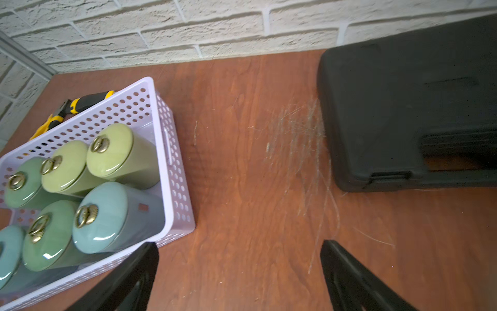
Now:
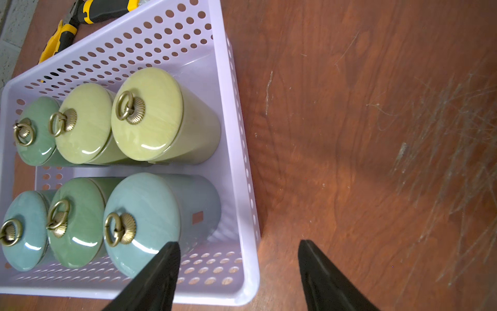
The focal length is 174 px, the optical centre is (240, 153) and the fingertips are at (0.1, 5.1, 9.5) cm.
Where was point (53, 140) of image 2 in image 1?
[39, 181]
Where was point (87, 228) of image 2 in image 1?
[59, 233]
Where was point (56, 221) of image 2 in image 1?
[35, 229]
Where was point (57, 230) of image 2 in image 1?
[35, 236]
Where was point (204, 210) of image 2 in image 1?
[149, 206]
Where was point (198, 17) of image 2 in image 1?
[147, 98]
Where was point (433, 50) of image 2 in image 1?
[272, 97]
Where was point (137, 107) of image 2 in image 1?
[104, 143]
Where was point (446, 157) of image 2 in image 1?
[288, 145]
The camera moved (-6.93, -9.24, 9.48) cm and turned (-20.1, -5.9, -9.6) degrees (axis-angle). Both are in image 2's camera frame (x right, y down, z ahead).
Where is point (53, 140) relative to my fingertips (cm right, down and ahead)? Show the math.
In image 1: (39, 181)
Lens distortion: small
With the camera's turn undone = (39, 181) rotated by (20.1, 5.9, 9.6) degrees = (73, 89)
Disparity in y = 89 - 140 = -51 px
Pixels from centre = 89 - 153 = -64 px
Depth = (focal length * move down - pixels from centre * move ahead) / disparity = (174 * (-9.24) - (-64) * 9.48) / (-51) = (-1607.76 - (-606.72)) / (-51) = -1001.04 / (-51) = 19.6 cm
Right of the camera ~ -21.2 cm
Down from the camera ~ -1.3 cm
Offset = (right, down, depth) - fingertips = (-21.2, -1.3, 19.6) - (0.1, 5.1, 9.5) = (-21.3, -6.4, 10.1) cm
Between the fingers? no
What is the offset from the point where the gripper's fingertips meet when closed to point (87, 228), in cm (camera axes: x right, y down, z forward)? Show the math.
In image 1: (59, 233)
Lens distortion: small
With the camera's turn undone = (59, 233) rotated by (20.1, 5.9, 9.6) degrees = (97, 139)
Disparity in y = 139 - 228 = -89 px
Pixels from centre = 139 - 153 = -14 px
Depth = (focal length * move down - pixels from centre * move ahead) / disparity = (174 * (-9.24) - (-14) * 9.48) / (-89) = (-1607.76 - (-132.72)) / (-89) = -1475.04 / (-89) = 16.6 cm
Right of the camera ~ -14.6 cm
Down from the camera ~ 6.8 cm
Offset = (right, down, depth) - fingertips = (-14.6, 6.8, 16.6) - (0.1, 5.1, 9.5) = (-14.7, 1.7, 7.1) cm
Between the fingers? no
